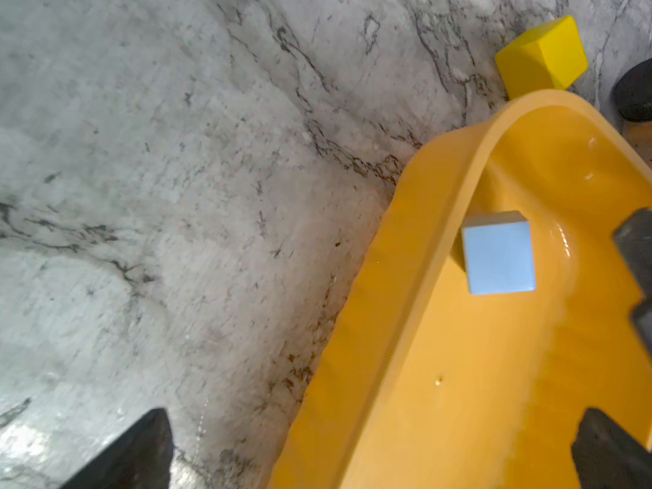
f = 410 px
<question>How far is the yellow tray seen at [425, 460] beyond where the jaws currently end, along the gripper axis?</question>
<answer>It's 67 mm.</answer>
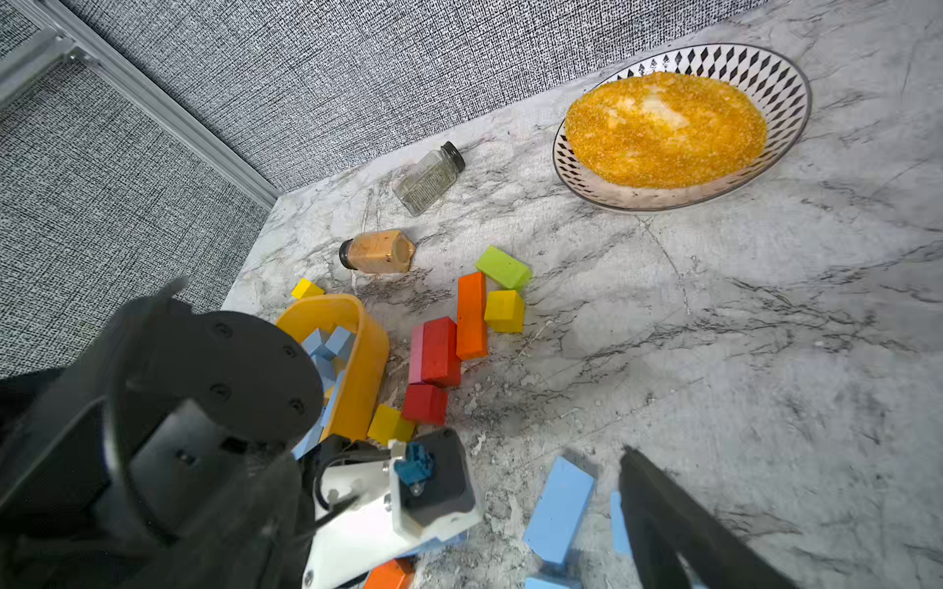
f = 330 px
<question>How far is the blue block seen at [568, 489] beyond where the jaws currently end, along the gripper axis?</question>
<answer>It's 90 mm.</answer>
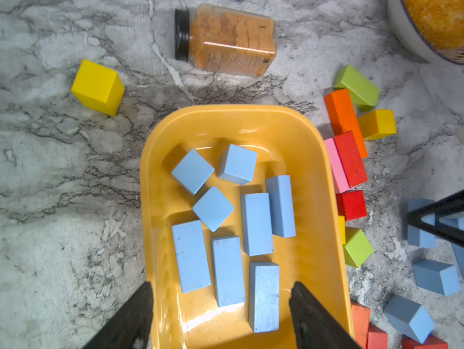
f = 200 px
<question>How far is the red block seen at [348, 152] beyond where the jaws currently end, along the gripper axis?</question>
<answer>It's 154 mm.</answer>
